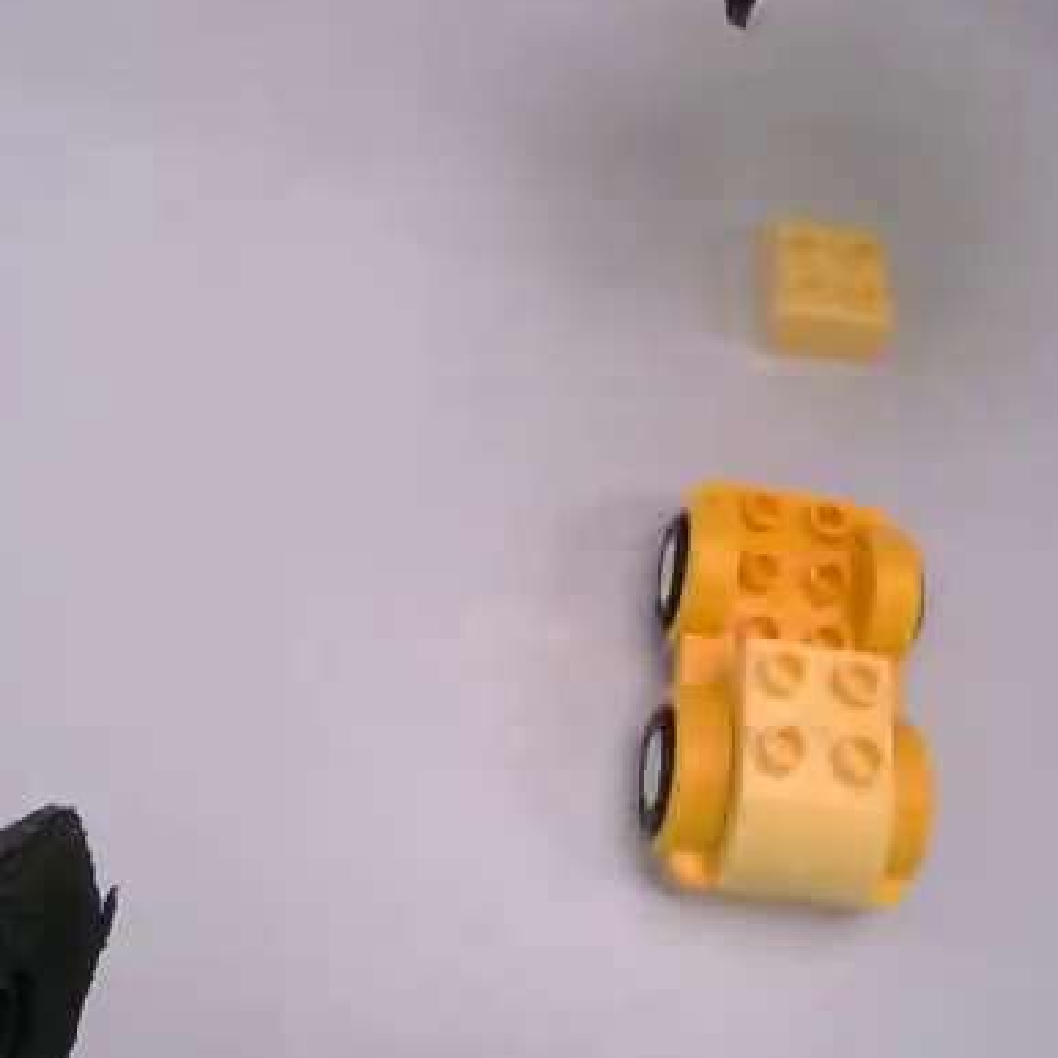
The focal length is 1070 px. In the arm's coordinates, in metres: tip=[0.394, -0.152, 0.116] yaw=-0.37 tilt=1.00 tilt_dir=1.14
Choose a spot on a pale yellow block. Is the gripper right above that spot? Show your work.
Pale yellow block: pixel (818, 766)
Spot straight below the gripper: (555, 1008)
Error right in the image ≈ 0.052 m
Error up in the image ≈ 0.041 m
Image right, in the arm's axes = (cos(yaw), sin(yaw)) = (cos(-0.37), sin(-0.37)) = (0.932, -0.362)
Image up, in the arm's axes = (-sin(yaw), cos(yaw)) = (0.362, 0.932)
Move = error right × image right + error up × image up = 0.052 × (0.932, -0.362) + 0.041 × (0.362, 0.932) = (0.063, 0.019) m
New position = tip + move = (0.394, -0.152) + (0.063, 0.019) = (0.457, -0.133) m
Length of the move = √(0.063² + 0.019²) = 0.066 m
Lined up (within 0.02 m)? 0.066 ≥ 0.02, so no
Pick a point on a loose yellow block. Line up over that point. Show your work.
Loose yellow block: pixel (831, 286)
Spot straight below the gripper: (555, 1008)
Error right in the image ≈ 0.075 m
Error up in the image ≈ 0.186 m
Image right, in the arm's axes = (cos(yaw), sin(yaw)) = (cos(-0.37), sin(-0.37)) = (0.932, -0.362)
Image up, in the arm's axes = (-sin(yaw), cos(yaw)) = (0.362, 0.932)
Move = error right × image right + error up × image up = 0.075 × (0.932, -0.362) + 0.186 × (0.362, 0.932) = (0.137, 0.146) m
New position = tip + move = (0.394, -0.152) + (0.137, 0.146) = (0.531, -0.006) m
Length of the move = √(0.137² + 0.146²) = 0.200 m
Lined up to begin with (within 0.02 m)? 0.200 ≥ 0.02, so no
